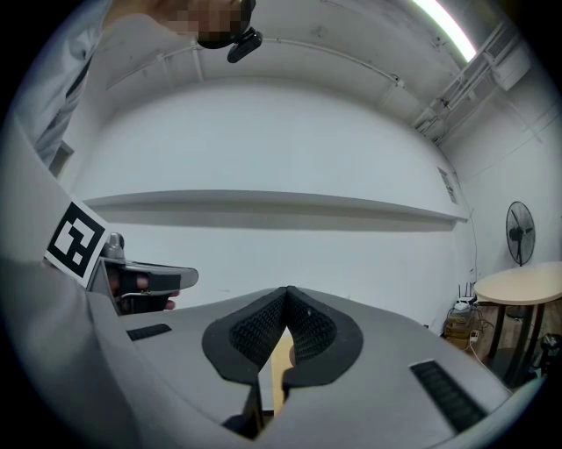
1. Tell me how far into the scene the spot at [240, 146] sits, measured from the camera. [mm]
About 622 millimeters.
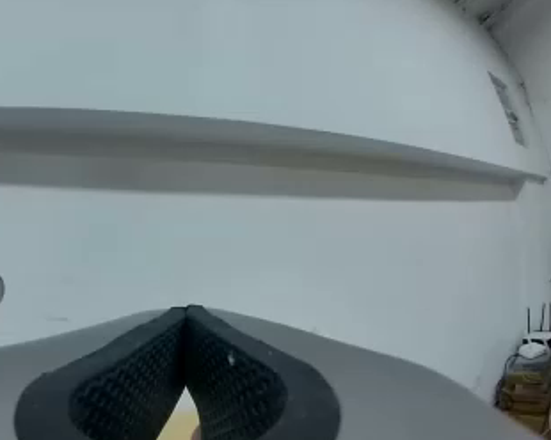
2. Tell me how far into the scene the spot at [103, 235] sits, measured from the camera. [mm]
About 576 millimeters.
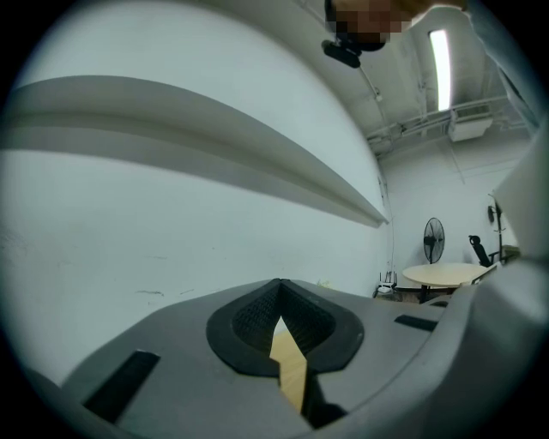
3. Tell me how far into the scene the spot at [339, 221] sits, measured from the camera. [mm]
About 921 millimeters.
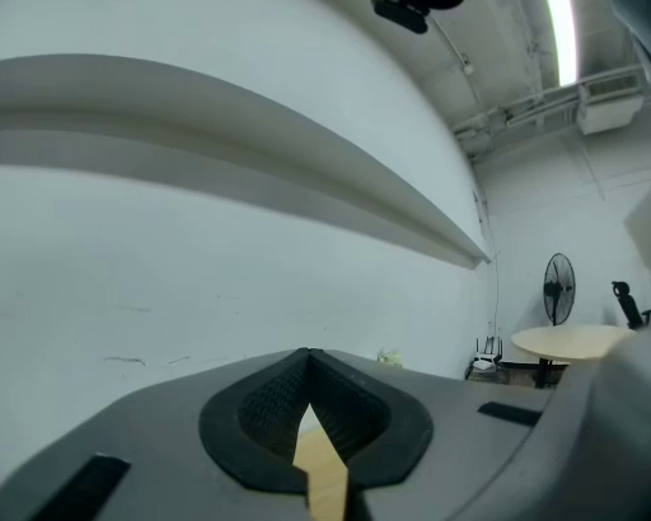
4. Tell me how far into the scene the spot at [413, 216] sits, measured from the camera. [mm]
About 908 millimeters.
